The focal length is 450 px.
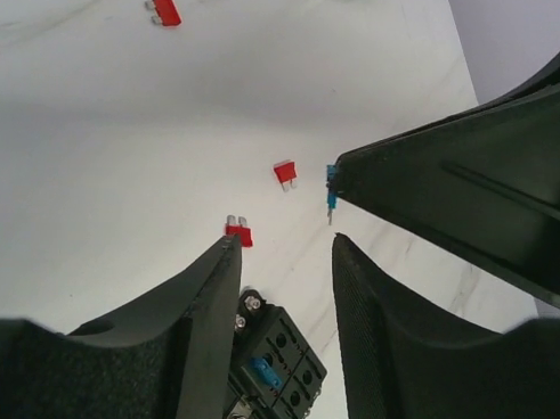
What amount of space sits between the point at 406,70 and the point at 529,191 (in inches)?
15.90

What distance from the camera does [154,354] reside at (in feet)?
0.213

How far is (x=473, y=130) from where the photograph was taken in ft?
0.438

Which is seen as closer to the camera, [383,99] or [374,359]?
[374,359]

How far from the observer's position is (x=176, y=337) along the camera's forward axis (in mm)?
75

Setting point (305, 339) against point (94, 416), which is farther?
point (305, 339)

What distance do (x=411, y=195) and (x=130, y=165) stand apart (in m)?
0.160

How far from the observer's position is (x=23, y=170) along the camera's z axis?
8.06 inches

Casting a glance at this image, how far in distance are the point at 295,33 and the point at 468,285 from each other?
0.324 m

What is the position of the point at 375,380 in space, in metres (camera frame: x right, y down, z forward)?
(0.017, 0.030, 0.079)

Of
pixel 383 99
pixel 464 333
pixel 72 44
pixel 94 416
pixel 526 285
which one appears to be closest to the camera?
pixel 94 416

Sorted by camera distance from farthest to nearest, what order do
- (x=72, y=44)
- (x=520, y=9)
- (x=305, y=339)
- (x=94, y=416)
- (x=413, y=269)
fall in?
(x=520, y=9), (x=413, y=269), (x=305, y=339), (x=72, y=44), (x=94, y=416)

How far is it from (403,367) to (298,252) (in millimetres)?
255

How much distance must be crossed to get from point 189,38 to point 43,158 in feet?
0.423

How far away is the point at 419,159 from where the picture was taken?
13.9 centimetres

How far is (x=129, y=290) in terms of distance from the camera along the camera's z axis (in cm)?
22.8

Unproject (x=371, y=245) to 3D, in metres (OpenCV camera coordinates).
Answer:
(0.078, 0.030, 0.380)

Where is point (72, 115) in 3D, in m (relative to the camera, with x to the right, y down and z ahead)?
(-0.105, -0.048, 0.225)

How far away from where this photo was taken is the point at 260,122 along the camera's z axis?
31.9 cm

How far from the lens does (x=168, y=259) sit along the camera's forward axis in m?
0.247

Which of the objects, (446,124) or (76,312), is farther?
(76,312)

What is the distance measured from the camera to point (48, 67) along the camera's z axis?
221 millimetres

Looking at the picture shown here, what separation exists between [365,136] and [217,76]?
167mm
